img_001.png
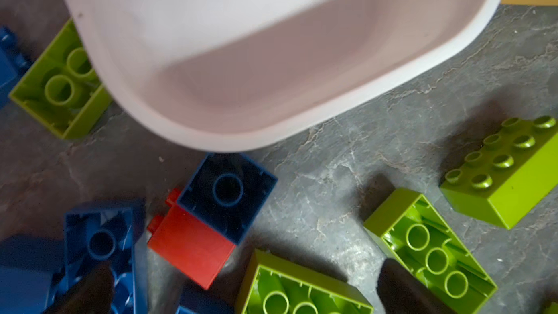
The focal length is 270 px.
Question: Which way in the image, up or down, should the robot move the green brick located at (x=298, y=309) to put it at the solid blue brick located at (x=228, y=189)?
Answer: Up

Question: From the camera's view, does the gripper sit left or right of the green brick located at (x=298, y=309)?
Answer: Left

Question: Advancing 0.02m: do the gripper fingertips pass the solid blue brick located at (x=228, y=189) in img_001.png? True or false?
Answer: False

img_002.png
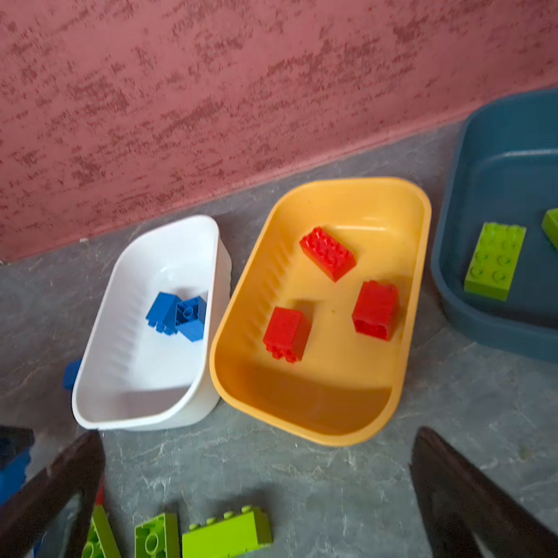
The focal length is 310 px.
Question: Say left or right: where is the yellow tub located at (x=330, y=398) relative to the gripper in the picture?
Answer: Right

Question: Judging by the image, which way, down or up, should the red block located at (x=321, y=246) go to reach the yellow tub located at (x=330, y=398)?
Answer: Down

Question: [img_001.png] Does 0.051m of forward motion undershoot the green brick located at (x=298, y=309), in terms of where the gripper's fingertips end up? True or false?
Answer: False

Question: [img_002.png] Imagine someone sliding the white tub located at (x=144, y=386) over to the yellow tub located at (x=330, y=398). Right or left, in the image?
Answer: Right

